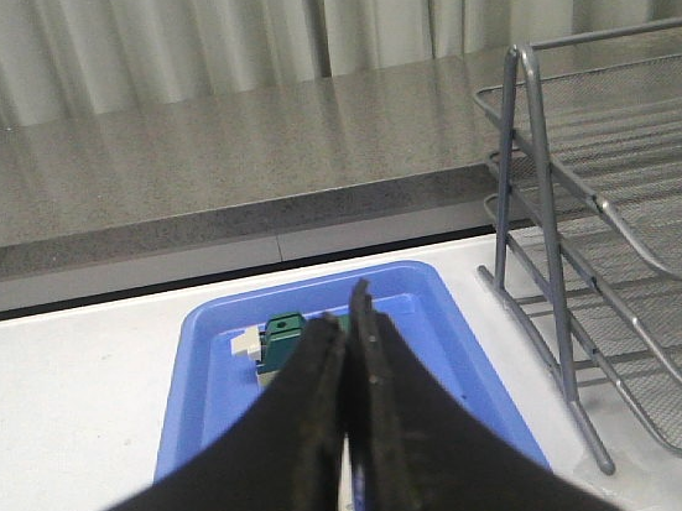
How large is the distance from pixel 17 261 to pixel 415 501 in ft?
2.438

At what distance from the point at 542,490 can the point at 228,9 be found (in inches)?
46.65

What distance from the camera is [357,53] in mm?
1224

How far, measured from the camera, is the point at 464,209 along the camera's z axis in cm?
72.9

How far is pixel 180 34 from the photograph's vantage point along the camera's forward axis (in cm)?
116.3

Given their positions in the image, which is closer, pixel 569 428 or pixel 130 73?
pixel 569 428

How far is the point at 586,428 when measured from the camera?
17.48 inches

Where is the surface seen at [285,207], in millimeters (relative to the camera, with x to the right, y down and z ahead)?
(-65, -56, 702)

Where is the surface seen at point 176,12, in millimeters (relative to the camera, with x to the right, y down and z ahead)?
(-316, -465, 1145)

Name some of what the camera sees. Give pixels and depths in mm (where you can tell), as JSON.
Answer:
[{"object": "blue tray", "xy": [208, 380], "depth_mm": 573}, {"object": "rack", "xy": [592, 229]}, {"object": "green block", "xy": [281, 339], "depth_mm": 535}]

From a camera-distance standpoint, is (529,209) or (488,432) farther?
(529,209)

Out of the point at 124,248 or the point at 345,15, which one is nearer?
the point at 124,248

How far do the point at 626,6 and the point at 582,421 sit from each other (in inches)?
46.76

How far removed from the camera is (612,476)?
0.424 m

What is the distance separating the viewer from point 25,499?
1.609 feet

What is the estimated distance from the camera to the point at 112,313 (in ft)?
2.344

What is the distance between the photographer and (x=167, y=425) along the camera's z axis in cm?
49.4

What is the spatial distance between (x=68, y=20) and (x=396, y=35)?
619 millimetres
